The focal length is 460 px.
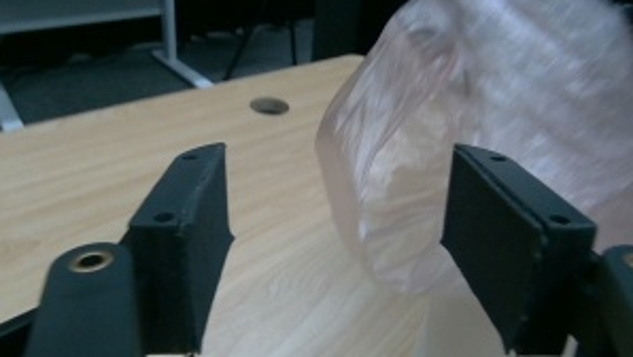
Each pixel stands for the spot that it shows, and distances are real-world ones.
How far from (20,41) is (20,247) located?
2.040 metres

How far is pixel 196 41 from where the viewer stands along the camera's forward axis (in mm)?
2502

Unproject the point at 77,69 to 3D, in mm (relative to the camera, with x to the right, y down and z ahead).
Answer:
(-1089, -499, 2053)

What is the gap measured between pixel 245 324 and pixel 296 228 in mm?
106

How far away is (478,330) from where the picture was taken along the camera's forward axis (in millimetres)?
206

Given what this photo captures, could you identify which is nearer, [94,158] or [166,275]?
[166,275]

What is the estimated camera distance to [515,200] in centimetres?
8.3

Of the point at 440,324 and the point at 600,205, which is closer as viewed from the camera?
the point at 600,205

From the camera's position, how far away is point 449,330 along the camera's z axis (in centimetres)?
21.7

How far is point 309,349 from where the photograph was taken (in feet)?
0.981

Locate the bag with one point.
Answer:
[512,79]

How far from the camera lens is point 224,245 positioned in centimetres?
10.2

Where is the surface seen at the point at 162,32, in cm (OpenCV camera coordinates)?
(-72.2, -68.2, 212.7)

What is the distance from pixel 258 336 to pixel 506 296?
0.244 metres

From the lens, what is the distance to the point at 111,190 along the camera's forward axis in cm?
40.2

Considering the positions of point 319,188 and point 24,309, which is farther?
point 319,188

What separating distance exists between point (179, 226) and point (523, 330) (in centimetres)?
6.1

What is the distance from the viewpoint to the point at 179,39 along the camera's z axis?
2414 millimetres
